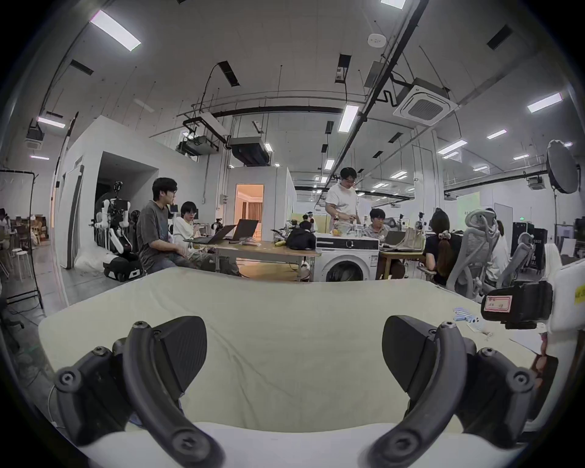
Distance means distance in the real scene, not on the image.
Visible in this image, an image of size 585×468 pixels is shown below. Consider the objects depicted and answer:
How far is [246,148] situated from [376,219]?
4.519 m

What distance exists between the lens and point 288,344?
0.473 meters

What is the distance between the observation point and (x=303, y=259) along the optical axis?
152.3 centimetres

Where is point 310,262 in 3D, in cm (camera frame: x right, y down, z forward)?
(16.0, 24.7, 152.3)

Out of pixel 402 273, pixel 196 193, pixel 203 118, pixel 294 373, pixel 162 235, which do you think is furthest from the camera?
pixel 196 193

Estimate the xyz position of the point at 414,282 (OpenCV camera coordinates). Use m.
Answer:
(0.915, 0.362, 1.064)

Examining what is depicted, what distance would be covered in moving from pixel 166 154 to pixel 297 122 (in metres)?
4.990

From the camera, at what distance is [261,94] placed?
13.374 ft

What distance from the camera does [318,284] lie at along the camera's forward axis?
111.2cm

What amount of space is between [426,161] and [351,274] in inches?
262.49

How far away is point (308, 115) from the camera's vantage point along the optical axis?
220.64 inches

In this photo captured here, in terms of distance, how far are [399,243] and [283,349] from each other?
62.65 inches

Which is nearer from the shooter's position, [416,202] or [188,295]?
[188,295]

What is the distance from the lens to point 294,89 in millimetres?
3899

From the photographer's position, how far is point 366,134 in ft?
21.184

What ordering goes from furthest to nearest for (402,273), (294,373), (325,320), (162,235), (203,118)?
(203,118)
(402,273)
(162,235)
(325,320)
(294,373)

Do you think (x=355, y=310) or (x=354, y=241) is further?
(x=354, y=241)

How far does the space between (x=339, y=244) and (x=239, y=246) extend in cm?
83.9

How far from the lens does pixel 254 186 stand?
6470 mm

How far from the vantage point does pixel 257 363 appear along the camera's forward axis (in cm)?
37.5

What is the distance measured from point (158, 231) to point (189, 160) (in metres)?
5.063

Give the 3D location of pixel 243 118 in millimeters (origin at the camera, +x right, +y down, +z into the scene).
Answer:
(-1941, -4589, 5726)

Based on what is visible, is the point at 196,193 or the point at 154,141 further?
the point at 196,193
